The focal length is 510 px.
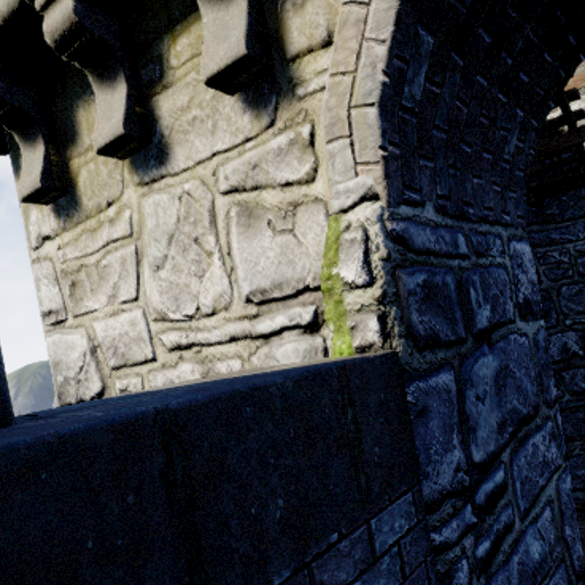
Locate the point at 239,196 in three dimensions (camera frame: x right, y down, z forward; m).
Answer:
(-0.26, -0.49, 2.82)

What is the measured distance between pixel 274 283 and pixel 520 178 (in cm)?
216

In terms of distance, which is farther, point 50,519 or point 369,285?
point 369,285

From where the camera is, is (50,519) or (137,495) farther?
(137,495)

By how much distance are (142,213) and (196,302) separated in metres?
0.71

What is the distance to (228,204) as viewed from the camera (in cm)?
288

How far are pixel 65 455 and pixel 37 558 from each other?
188 millimetres

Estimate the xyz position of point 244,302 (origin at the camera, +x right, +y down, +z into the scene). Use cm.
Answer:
(-24, 7, 284)

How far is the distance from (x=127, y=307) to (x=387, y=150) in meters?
2.12

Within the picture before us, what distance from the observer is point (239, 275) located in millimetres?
2849

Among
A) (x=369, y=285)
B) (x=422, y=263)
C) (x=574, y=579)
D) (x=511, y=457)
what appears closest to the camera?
(x=369, y=285)

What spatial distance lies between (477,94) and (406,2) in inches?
34.2

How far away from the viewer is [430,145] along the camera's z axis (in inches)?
98.5

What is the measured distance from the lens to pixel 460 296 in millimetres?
2549

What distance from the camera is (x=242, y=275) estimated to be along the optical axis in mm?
2834

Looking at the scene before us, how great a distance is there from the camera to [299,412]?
5.11 feet

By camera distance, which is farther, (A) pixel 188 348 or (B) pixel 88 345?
(B) pixel 88 345

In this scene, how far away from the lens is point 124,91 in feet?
10.6

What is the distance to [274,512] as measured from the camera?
1398mm

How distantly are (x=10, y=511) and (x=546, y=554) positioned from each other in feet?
10.2

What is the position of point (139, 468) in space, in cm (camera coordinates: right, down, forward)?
(-33, 39, 115)

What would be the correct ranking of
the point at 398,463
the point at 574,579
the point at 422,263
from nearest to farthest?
the point at 398,463 < the point at 422,263 < the point at 574,579

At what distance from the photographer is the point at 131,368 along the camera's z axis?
357cm
